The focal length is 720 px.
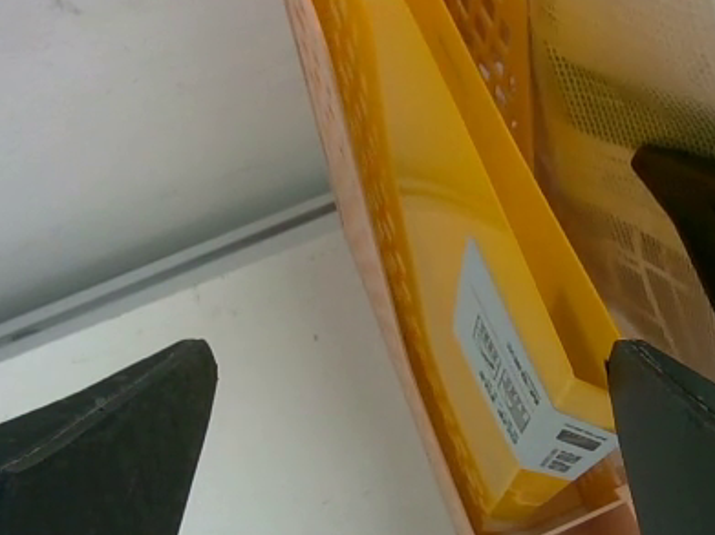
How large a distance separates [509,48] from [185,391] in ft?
0.728

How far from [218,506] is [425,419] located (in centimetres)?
14.1

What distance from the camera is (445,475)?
39.5 cm

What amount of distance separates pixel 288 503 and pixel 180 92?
0.850 feet

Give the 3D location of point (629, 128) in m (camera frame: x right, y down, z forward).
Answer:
(0.096, -0.049, 0.243)

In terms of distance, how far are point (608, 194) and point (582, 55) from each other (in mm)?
55

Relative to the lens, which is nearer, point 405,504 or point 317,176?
point 405,504

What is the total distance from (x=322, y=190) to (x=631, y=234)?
343mm

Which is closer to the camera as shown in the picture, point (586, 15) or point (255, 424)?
point (586, 15)

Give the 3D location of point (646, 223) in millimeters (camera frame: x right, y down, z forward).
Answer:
(106, -16, 254)

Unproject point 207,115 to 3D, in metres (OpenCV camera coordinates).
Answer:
(-0.095, -0.098, 0.475)

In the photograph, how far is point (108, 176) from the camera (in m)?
0.485

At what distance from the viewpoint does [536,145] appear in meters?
0.307

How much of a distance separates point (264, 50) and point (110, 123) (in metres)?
0.103

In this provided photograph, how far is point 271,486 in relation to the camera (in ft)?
1.451

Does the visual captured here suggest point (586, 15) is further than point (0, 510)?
Yes

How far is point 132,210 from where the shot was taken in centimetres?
51.9

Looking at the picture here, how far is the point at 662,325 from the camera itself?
26.6cm

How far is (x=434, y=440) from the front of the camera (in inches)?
15.65

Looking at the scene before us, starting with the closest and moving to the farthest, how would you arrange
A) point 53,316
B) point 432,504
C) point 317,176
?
point 432,504 → point 53,316 → point 317,176

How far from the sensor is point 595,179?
27.4 cm

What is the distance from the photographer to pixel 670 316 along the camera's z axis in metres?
0.260

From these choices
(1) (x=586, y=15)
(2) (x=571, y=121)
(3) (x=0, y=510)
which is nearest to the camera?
(3) (x=0, y=510)
